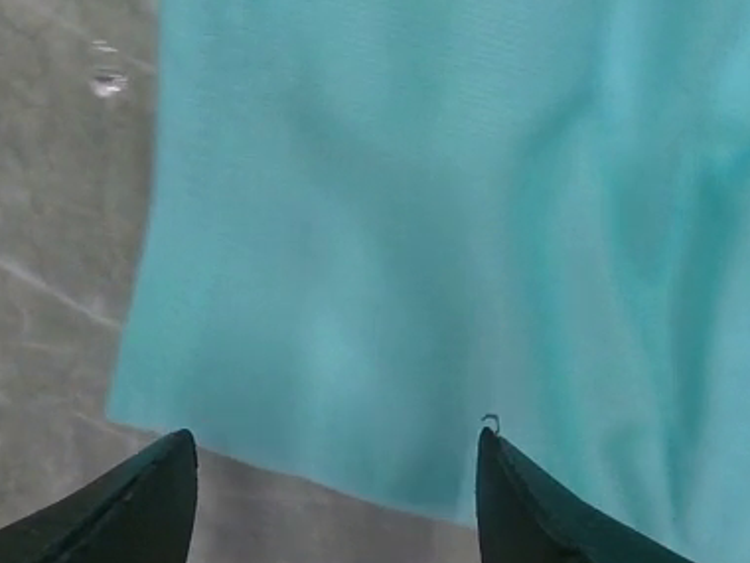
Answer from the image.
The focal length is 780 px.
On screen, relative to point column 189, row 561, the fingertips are higher.
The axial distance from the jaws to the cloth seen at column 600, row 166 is 5.0 cm.
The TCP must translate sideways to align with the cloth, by 5.5 cm to the right.
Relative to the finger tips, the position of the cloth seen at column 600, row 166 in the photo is higher.
